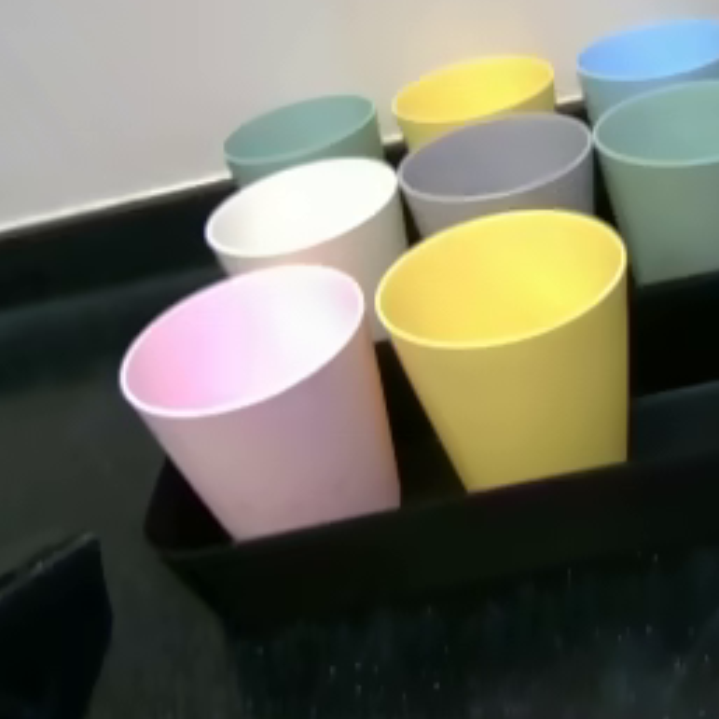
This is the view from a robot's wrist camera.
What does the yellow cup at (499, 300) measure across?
6.5 cm
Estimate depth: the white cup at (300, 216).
36.5 cm
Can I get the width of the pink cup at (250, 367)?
6.5 cm
